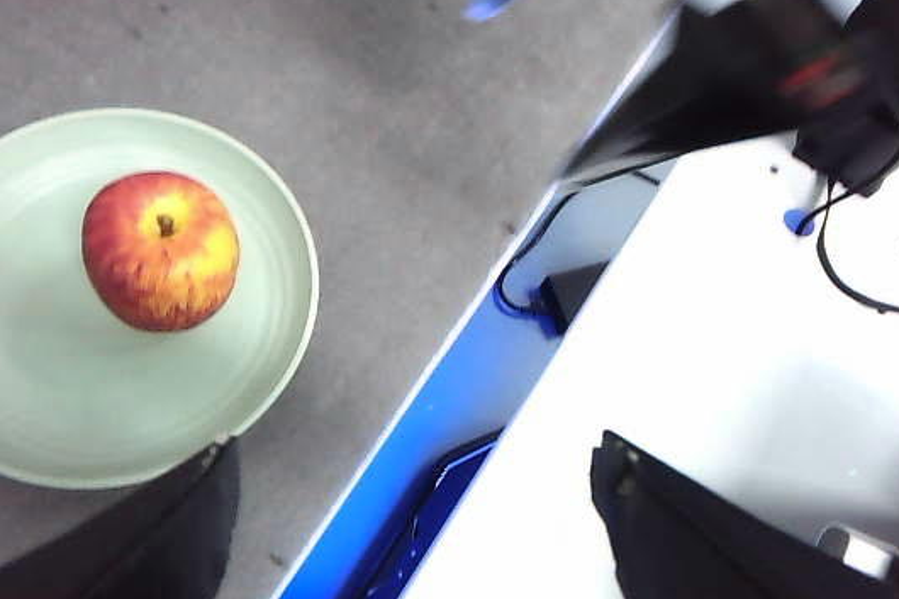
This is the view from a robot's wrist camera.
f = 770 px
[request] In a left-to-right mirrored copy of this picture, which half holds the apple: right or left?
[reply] Right.
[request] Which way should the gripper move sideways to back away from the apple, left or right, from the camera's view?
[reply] Right.
